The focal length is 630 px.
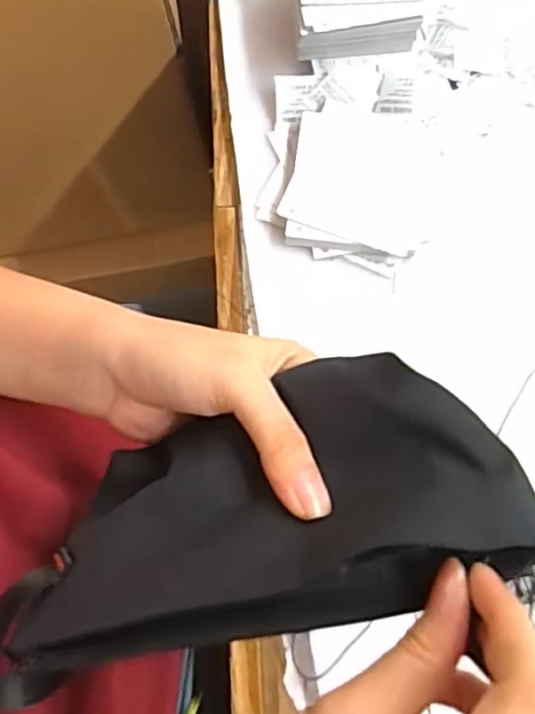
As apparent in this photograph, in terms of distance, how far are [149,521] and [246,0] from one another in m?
0.42

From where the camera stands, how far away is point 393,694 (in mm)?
207

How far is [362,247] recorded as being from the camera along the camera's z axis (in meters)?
0.42

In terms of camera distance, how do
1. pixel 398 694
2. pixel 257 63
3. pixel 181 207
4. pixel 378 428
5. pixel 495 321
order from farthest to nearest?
1. pixel 181 207
2. pixel 257 63
3. pixel 495 321
4. pixel 378 428
5. pixel 398 694

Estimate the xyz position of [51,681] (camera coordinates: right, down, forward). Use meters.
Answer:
(-0.081, 0.118, 0.281)

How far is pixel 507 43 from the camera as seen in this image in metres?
0.45

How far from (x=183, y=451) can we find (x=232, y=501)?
0.096 feet

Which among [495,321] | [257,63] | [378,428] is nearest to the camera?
[378,428]

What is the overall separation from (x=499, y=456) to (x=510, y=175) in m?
0.28

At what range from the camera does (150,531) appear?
25.8 cm

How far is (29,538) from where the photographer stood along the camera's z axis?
0.31 m

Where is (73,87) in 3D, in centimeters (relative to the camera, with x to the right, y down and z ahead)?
(-18.3, -25.5, 56.7)

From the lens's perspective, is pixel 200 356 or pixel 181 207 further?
pixel 181 207

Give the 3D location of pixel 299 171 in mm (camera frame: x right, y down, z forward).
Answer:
(22, -132, 431)

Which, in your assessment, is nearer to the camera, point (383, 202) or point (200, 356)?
point (200, 356)

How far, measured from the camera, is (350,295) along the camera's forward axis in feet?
1.43

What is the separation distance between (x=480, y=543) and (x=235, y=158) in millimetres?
333

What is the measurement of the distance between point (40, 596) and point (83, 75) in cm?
46.2

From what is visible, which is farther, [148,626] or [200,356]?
[200,356]

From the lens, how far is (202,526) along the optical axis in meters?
0.25

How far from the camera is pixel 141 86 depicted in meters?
0.57

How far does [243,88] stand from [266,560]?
1.198 feet

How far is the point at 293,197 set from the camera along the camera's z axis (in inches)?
16.72
